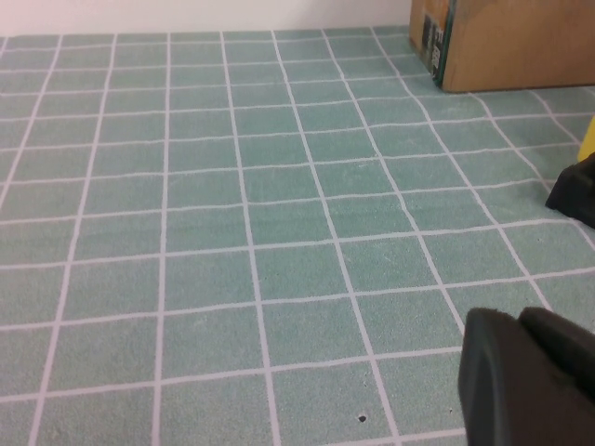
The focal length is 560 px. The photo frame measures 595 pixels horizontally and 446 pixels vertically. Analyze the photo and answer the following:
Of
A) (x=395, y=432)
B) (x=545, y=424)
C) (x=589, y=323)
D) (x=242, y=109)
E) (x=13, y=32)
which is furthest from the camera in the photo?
(x=13, y=32)

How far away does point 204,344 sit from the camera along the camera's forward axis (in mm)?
275

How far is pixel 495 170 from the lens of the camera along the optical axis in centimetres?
38.8

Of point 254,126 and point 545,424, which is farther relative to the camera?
point 254,126

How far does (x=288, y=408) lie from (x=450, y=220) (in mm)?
163

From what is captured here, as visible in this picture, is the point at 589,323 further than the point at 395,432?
Yes

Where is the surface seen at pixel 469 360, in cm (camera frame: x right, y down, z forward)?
(3.4, 2.4, 10.9)

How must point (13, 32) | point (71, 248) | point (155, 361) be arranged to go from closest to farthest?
point (155, 361) → point (71, 248) → point (13, 32)

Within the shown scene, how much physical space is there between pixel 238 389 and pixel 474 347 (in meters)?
0.170

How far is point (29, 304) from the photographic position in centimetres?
29.2

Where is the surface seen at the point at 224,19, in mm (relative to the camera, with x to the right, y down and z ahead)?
(-67, -209, 549)

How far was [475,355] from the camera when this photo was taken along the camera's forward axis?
10.4cm

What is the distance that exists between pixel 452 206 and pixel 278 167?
118 mm

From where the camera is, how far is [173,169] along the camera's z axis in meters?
0.384

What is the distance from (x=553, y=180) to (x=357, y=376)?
0.211 m

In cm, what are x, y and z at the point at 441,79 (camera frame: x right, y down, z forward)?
(12.1, -12.8, 46.6)

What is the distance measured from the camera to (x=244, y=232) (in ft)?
1.104

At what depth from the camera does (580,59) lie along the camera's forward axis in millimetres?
456

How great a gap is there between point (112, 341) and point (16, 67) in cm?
32.8

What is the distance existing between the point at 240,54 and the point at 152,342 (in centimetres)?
33.1

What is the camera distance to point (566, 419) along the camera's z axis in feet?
0.228

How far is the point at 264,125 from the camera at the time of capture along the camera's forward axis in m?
0.429

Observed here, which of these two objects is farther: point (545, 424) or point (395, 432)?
point (395, 432)
